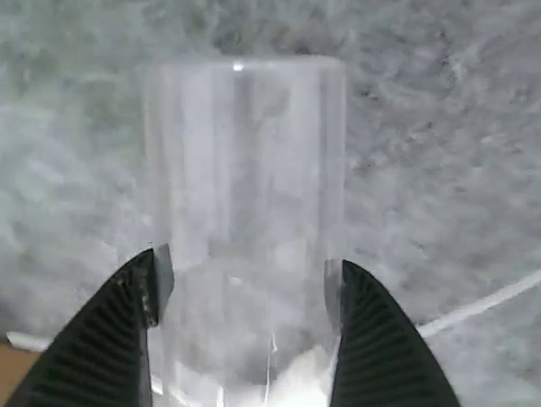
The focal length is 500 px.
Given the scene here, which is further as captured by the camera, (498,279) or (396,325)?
(498,279)

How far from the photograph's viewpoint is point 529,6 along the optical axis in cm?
13.3

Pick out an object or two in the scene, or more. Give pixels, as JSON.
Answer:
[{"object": "clear uncapped plastic bottle", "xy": [243, 146]}]

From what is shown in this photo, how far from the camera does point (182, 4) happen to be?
0.439 feet

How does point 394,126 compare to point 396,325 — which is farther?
point 394,126

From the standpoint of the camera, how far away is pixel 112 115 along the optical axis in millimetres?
147

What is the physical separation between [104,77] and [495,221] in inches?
5.01

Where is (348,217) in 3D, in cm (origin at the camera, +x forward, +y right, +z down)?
(15.8, 2.5, 0.4)

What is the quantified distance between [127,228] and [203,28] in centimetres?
6.8

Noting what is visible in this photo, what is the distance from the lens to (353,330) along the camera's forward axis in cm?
10.6

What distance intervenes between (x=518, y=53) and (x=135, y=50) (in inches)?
4.20

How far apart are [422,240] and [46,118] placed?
0.401 feet

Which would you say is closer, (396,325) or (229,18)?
(396,325)

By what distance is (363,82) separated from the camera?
0.141m

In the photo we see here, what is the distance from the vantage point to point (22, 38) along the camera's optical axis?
0.139 meters

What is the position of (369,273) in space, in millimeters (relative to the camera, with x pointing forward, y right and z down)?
(124, 25, 17)

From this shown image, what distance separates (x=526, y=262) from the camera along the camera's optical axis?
0.165 meters

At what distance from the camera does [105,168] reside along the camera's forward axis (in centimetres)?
15.4
